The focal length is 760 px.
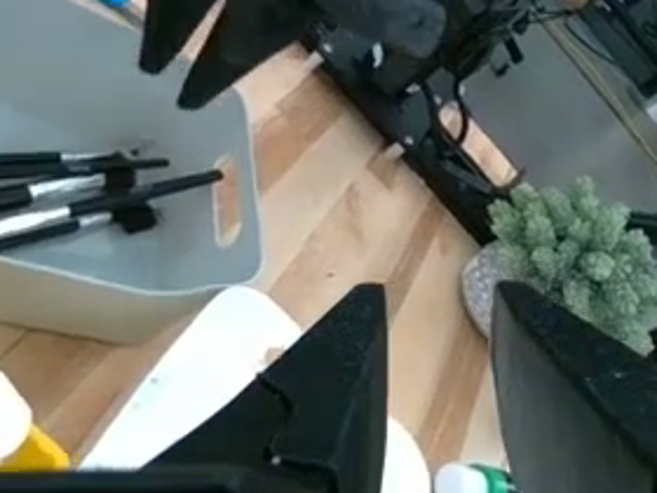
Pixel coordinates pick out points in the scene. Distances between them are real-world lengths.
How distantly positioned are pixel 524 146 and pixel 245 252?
286.2 centimetres

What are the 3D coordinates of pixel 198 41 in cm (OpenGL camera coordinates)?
(-9.2, 14.7, -54.0)

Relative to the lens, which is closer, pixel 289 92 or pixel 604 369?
pixel 604 369

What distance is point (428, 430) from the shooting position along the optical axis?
1.710ft

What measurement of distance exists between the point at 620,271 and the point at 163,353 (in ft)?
1.197

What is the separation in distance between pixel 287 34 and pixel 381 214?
309 millimetres

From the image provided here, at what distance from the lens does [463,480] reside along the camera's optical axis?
47.7 cm

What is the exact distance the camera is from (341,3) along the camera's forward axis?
0.268m

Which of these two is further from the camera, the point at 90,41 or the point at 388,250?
the point at 388,250

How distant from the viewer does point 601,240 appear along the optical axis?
560 mm

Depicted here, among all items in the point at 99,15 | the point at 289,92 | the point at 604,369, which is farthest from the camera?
the point at 289,92

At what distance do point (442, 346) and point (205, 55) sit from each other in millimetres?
332

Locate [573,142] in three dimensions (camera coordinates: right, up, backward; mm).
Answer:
(1175, 499, -3535)

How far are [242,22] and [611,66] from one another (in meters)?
4.556

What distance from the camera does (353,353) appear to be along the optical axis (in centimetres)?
8.1

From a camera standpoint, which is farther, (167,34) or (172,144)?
(172,144)

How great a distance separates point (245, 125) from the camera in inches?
16.37

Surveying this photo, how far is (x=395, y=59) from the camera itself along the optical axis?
0.665 m

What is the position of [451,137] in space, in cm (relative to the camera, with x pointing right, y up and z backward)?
(12.0, 10.6, -72.2)

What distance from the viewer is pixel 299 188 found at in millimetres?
562

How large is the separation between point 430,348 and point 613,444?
512 mm

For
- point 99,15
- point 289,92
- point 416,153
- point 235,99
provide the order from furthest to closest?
point 416,153 → point 289,92 → point 235,99 → point 99,15

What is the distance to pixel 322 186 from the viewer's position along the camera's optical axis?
0.582 metres
